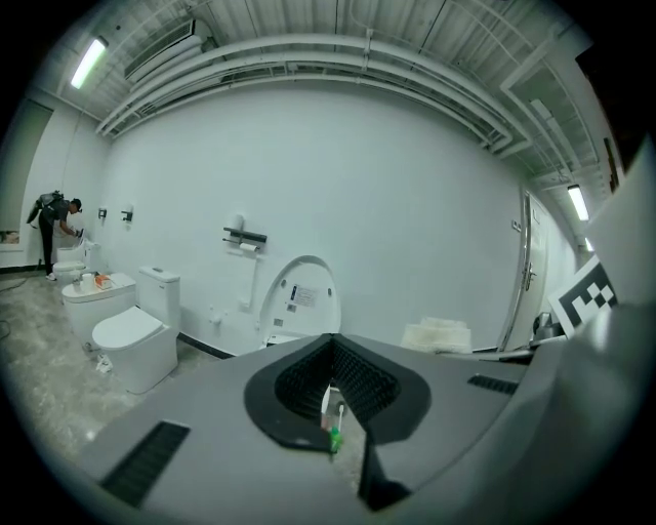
**Question:** Report the depth value at pixel (x=349, y=189). [inches] Answer in a sentence.
**Answer:** That's 38.8 inches.

**Question:** What's the z-distance of pixel (x=336, y=240) from the camera in inches? Tell me briefly.
**Answer:** Approximately 39.2 inches.

**Question:** Distance of pixel (x=457, y=206) relative to pixel (x=355, y=263) in inches? Answer in a sentence.
**Answer:** That's roughly 38.4 inches.

